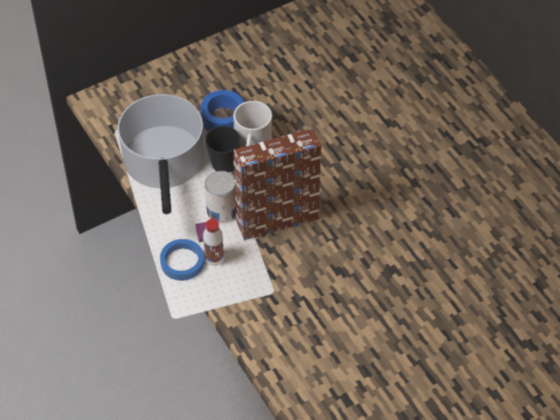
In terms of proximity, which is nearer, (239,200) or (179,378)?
(239,200)

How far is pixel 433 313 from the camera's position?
311.2cm

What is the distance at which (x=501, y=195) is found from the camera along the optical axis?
10.854 feet

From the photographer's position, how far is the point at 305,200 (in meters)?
3.189

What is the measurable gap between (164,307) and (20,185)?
2.056 ft

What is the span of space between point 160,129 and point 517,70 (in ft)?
2.914

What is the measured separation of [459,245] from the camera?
10.572ft

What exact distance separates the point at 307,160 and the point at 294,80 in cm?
50.6

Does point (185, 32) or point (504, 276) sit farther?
point (185, 32)

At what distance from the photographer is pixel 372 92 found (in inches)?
137.87

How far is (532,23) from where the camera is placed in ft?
10.729

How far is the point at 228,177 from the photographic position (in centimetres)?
320.2

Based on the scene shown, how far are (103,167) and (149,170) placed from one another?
685 millimetres

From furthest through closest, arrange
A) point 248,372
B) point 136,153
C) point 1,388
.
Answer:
point 1,388 → point 136,153 → point 248,372

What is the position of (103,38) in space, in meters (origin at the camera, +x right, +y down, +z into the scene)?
(-0.448, -0.435, 3.545)

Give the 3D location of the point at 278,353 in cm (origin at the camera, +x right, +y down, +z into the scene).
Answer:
(-0.3, 31.5, 305.0)

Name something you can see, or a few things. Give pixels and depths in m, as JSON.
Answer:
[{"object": "can", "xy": [220, 196], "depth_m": 3.173}, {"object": "cup", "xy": [222, 147], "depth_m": 3.360}]

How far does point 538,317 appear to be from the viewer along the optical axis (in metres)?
3.106
